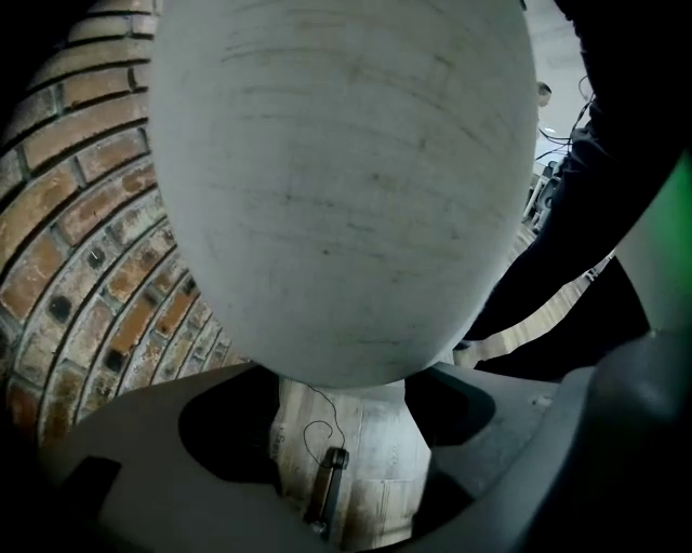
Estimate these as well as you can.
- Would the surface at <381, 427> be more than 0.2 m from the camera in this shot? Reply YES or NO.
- YES.
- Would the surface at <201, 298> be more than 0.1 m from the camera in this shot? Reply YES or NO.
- YES.
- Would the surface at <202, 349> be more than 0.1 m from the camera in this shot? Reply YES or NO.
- YES.
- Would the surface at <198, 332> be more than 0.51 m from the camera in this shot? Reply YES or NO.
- NO.
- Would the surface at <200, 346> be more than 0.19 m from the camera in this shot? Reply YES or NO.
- YES.
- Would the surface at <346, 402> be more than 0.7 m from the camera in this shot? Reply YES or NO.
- NO.
